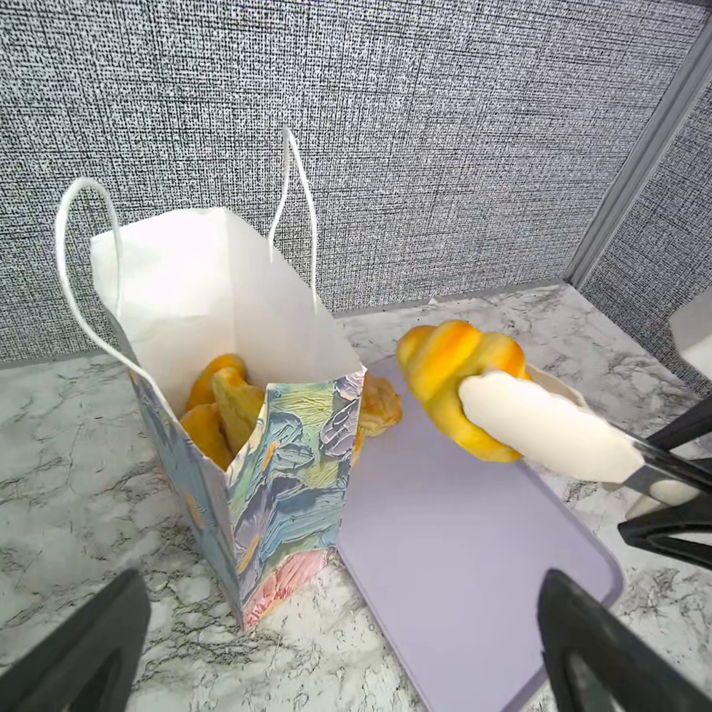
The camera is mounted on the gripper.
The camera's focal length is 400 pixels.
<question>fingertips to the lilac tray at (x=458, y=530), forward component along the tool axis only, in centimeters?</question>
<answer>26.0</answer>
<question>how far is the lilac tray at (x=458, y=530) off the gripper centerline, left or right, in centimeters?</question>
<answer>right 13.9</answer>
